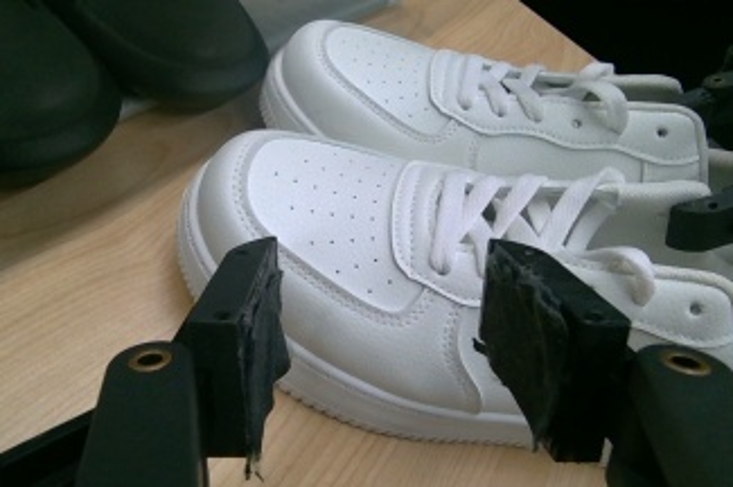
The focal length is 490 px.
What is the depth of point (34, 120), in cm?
17.9
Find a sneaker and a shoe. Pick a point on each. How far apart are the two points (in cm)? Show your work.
Sneaker: at (389, 95), depth ≈ 22.2 cm
Shoe: at (382, 222), depth ≈ 17.0 cm
Difference in the image plane ≈ 6.3 cm
Depth difference = 22.2 − 17.0 = 5.2 cm
Total distance = √(difference in the image plane² + depth difference²) = √(6.3² + 5.2²) = 8.2 cm
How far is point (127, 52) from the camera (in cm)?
21.6
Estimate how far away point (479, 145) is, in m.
0.21
